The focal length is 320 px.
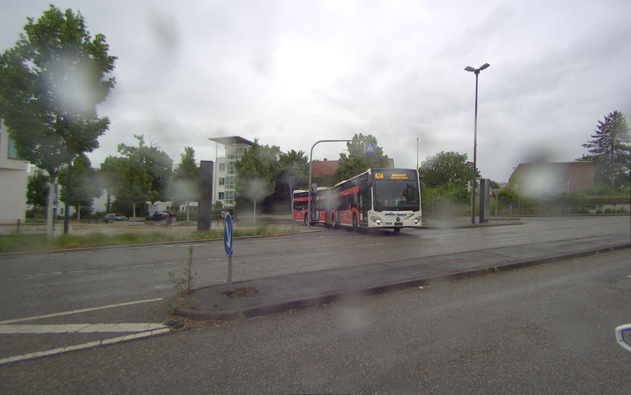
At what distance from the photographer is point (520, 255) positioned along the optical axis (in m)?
7.84

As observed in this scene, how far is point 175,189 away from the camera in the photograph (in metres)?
31.9

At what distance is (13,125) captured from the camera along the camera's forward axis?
10.7 m

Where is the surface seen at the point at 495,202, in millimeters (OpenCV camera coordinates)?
(22611, 308, 41261)

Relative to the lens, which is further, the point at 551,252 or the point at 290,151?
the point at 290,151

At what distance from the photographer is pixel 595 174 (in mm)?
76399

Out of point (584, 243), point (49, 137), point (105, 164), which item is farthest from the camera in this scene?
point (105, 164)

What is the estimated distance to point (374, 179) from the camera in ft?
49.5

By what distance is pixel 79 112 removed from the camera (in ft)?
37.4

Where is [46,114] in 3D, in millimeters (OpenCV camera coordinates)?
(-9730, -2950, 11594)

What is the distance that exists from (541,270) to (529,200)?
40556 millimetres

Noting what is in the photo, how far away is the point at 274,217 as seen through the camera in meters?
48.6

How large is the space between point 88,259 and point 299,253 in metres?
5.15

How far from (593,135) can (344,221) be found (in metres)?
75.9

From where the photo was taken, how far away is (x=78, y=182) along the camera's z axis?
41.8m

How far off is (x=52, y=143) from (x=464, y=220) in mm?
21975

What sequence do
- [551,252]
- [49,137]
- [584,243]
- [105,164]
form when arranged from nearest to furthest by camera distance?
[551,252]
[584,243]
[49,137]
[105,164]

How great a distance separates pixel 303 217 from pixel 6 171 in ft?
120

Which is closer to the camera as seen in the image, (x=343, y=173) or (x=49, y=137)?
(x=49, y=137)

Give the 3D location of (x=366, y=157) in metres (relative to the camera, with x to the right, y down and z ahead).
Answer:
(6.71, -5.58, 44.49)

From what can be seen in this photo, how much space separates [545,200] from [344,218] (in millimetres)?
33924

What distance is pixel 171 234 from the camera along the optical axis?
41.7 feet

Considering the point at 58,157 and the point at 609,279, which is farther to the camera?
the point at 58,157
